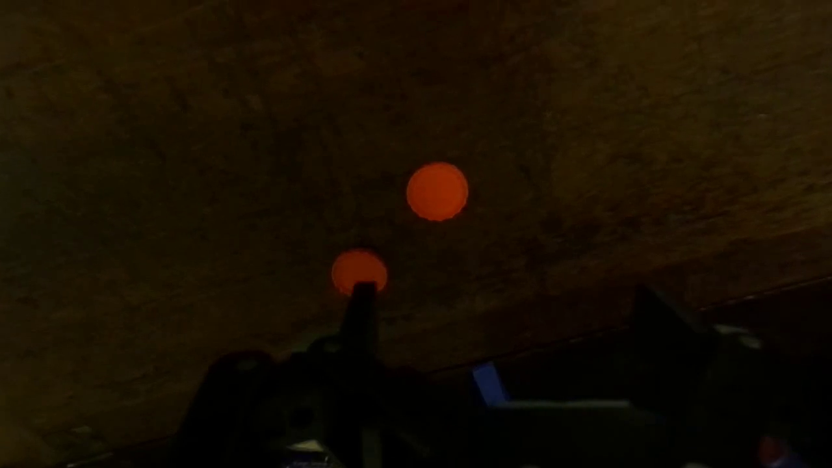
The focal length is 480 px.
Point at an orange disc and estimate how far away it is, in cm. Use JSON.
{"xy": [437, 186], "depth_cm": 24.2}
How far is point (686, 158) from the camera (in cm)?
23.7
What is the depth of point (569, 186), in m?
0.245
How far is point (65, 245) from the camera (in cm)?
26.4
